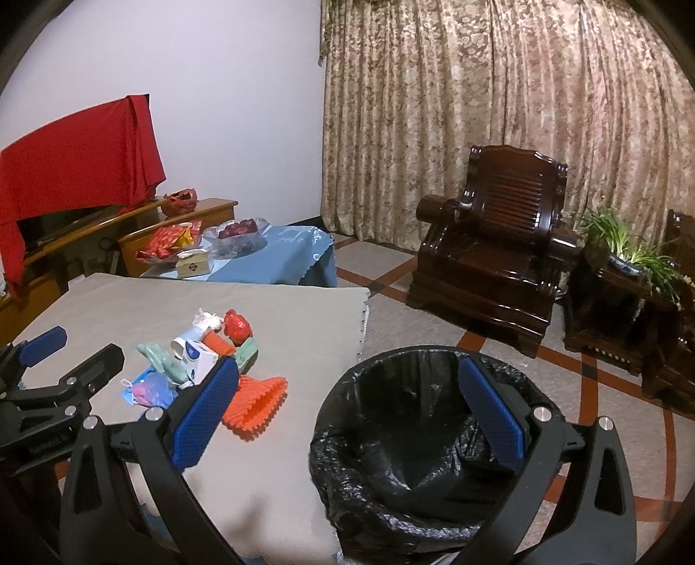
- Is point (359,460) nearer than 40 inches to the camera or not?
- Yes.
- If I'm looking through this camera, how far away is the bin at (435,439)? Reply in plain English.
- I'd estimate 15.5 inches.
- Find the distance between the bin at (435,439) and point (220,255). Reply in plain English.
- Around 33.9 inches.
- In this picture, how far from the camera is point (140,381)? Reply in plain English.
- Looks like 14.3 inches.
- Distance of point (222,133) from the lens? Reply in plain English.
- I'd say 65.3 inches.
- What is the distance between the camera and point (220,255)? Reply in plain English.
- Approximately 34.3 inches.
